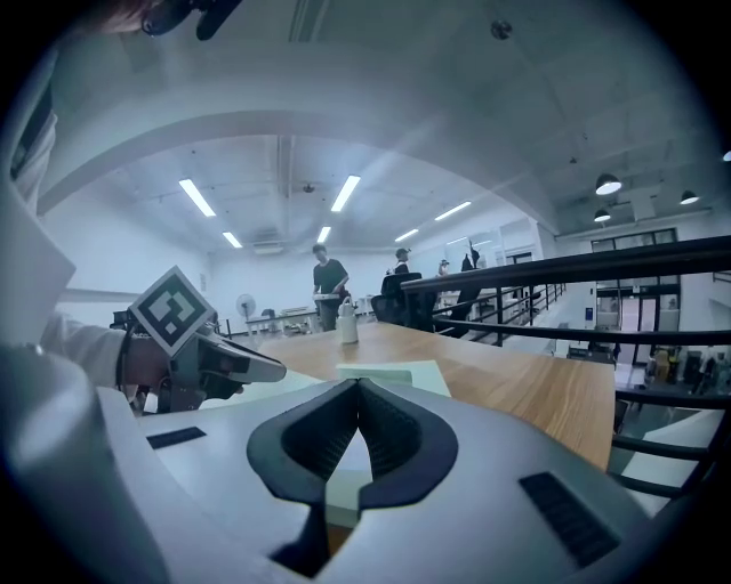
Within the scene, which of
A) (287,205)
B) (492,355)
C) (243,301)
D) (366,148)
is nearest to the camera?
(492,355)

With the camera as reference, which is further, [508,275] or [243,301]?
[243,301]

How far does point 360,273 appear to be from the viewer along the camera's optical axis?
6.047 metres

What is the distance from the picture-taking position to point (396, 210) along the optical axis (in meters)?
4.691

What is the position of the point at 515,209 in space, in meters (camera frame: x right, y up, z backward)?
(4.142, 2.264, -3.509)

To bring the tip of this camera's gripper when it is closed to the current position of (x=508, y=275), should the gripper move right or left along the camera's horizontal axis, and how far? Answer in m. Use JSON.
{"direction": "right", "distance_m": 0.524}

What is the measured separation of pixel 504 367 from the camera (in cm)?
35.1

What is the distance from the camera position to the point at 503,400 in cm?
24.3

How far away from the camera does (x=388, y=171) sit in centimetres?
314.4

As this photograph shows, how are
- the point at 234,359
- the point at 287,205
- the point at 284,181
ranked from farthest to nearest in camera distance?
the point at 287,205 → the point at 284,181 → the point at 234,359

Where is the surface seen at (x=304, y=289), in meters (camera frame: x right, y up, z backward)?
(-1.925, 0.119, -5.560)

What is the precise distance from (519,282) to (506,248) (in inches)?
207.24

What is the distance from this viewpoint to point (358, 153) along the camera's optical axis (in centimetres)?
259.9

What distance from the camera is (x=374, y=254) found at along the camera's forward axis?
20.361 ft

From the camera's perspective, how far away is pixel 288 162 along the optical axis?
2501 millimetres

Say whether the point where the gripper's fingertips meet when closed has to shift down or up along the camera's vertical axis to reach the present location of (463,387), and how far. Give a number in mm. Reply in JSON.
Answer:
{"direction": "down", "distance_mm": 157}

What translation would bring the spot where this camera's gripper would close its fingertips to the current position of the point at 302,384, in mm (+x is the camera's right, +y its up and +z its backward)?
(-150, -188, -300)

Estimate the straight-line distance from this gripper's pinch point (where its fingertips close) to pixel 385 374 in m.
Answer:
0.288

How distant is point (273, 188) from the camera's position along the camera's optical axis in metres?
3.063

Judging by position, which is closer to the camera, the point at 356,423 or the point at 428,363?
the point at 356,423

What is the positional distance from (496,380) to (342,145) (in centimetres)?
343.4

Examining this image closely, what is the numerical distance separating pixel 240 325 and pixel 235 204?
3659mm

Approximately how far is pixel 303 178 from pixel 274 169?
0.621m

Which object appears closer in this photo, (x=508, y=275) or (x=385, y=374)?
(x=385, y=374)

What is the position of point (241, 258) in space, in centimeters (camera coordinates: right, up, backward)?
(-396.0, 113.0, -494.9)

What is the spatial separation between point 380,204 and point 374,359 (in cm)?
457.9

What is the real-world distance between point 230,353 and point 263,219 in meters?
5.086
